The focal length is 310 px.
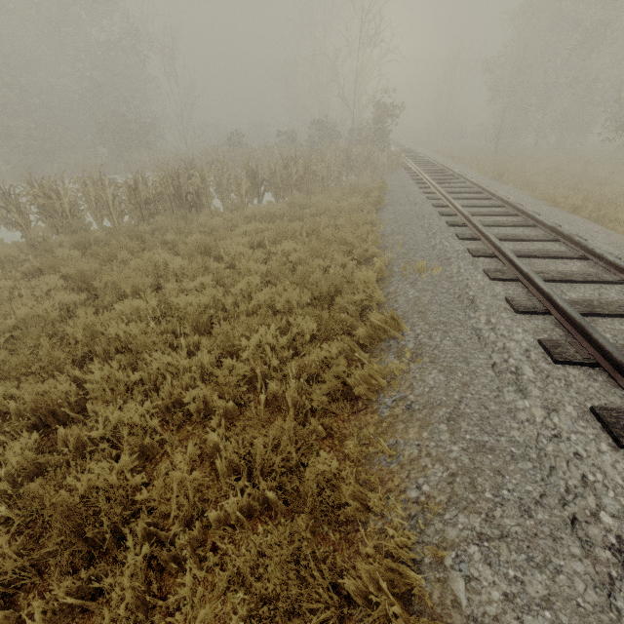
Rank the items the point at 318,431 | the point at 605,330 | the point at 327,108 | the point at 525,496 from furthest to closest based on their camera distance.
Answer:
the point at 327,108
the point at 605,330
the point at 318,431
the point at 525,496

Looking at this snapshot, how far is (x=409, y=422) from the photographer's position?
3.11 meters

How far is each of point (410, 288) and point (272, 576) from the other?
4469 mm

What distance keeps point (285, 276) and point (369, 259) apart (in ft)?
6.96

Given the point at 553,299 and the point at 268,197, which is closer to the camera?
the point at 553,299

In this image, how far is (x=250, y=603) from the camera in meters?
2.13

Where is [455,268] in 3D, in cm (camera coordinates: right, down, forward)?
(264, -80, 572)

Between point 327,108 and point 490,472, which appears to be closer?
point 490,472

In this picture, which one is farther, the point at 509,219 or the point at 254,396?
the point at 509,219

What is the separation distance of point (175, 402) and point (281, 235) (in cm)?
489

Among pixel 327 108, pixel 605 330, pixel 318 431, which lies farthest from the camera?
pixel 327 108

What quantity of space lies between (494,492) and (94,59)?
35.0 meters

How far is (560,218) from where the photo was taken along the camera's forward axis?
8.52 m

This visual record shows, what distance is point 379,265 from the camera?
6.03 m

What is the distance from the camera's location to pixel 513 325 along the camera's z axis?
401 cm

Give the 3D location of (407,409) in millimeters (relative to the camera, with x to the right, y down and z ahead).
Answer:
(991, 1011, 3252)

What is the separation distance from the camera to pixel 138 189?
10.1 metres

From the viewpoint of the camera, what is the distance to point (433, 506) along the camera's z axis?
7.32 ft

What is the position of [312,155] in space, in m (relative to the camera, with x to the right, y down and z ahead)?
(0.02, -7.84, 15.64)

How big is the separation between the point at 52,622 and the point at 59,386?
2194 millimetres

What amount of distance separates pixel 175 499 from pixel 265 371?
1776 millimetres

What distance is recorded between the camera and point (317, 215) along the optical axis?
11164 mm

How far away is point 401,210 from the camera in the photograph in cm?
995
